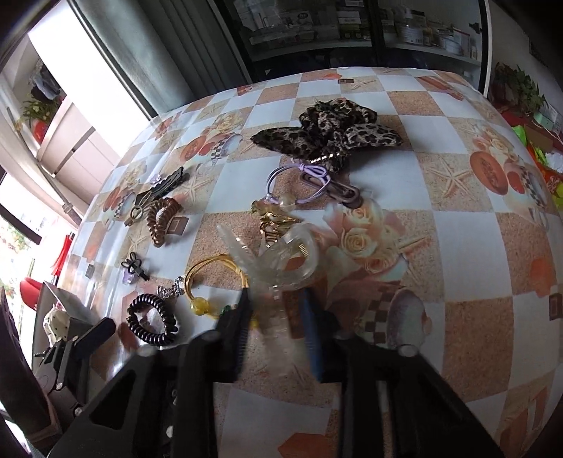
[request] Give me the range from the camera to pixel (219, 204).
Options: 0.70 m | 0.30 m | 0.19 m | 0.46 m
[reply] 0.19 m
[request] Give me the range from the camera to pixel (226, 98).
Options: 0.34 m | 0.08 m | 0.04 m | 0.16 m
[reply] 0.34 m
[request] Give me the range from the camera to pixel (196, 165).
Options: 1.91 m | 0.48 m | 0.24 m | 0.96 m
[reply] 0.24 m
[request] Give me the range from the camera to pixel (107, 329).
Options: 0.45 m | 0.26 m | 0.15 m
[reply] 0.15 m
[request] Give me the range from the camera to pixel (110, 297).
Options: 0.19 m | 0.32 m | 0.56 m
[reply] 0.19 m
